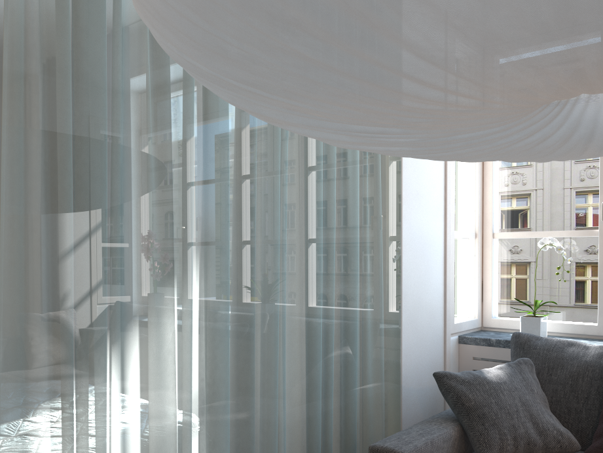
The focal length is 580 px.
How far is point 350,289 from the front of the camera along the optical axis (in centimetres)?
238

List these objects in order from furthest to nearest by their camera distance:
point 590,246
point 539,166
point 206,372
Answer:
point 539,166 → point 590,246 → point 206,372

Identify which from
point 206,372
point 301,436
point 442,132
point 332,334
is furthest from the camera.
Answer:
point 332,334

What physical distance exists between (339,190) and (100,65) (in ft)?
3.54

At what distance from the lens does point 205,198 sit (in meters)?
1.79

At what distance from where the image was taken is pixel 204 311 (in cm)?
177

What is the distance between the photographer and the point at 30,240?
1368mm

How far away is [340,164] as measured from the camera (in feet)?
7.72

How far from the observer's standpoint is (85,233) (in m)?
1.48

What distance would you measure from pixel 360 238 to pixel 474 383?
0.77 metres

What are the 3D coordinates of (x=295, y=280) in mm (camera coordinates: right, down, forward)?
(-21, 199, 2110)

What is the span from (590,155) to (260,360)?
121cm

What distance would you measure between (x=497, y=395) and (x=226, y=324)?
4.01 feet

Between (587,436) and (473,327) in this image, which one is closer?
(587,436)

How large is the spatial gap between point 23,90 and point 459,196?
117ft

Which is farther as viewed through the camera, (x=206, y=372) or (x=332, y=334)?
(x=332, y=334)

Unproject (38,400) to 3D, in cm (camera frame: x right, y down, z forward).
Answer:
(-63, 42, 136)

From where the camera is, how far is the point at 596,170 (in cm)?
5539

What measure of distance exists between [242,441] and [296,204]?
2.80 ft

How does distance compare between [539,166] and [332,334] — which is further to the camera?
[539,166]

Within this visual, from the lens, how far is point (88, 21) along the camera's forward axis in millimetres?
1519

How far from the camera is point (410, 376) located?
9.00 feet

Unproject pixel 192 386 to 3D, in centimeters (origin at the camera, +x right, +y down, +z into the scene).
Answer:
(-33, 48, 172)
